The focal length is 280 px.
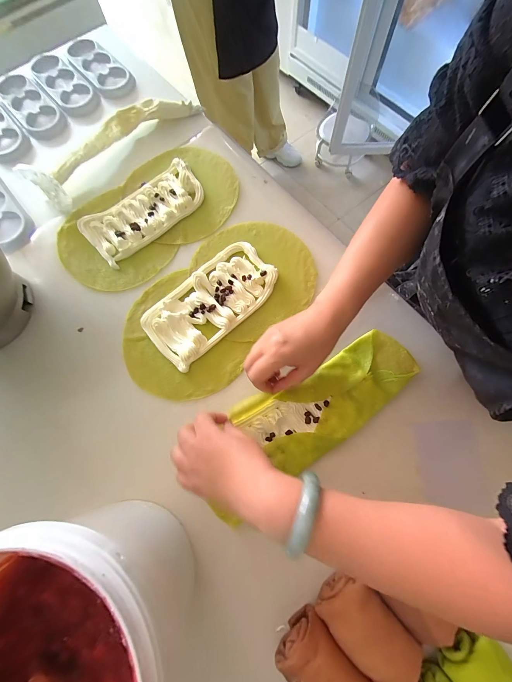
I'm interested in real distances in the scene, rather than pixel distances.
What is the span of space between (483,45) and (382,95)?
6.039 ft

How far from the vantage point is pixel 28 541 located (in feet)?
0.65

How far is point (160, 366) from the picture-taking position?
1.378ft

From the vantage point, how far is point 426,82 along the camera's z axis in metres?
1.57

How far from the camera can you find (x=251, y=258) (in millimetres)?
454

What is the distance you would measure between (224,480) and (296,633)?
0.22 meters

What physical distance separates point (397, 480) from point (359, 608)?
0.15 m

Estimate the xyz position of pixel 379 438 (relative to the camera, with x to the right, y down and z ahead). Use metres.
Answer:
(0.177, 0.140, 0.397)

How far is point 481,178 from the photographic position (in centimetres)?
21.9

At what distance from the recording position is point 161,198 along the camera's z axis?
490mm

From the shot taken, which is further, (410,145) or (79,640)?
(410,145)

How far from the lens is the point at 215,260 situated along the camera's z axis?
45.8 centimetres

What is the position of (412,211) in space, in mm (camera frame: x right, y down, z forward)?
(182, -151, 324)

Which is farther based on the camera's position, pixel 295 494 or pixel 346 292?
pixel 346 292

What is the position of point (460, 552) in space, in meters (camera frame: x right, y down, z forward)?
(0.154, 0.160, 0.209)

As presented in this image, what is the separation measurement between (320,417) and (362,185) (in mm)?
1836

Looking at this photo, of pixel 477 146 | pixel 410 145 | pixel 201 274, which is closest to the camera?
pixel 477 146

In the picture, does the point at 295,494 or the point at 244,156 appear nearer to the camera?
the point at 295,494

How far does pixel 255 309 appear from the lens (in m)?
0.43

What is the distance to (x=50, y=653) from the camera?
0.805 ft

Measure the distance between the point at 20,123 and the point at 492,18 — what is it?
2.495ft

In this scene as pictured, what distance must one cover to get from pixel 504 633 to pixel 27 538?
34.1cm

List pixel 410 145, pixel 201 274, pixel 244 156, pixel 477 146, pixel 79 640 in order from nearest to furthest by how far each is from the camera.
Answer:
1. pixel 477 146
2. pixel 79 640
3. pixel 410 145
4. pixel 201 274
5. pixel 244 156
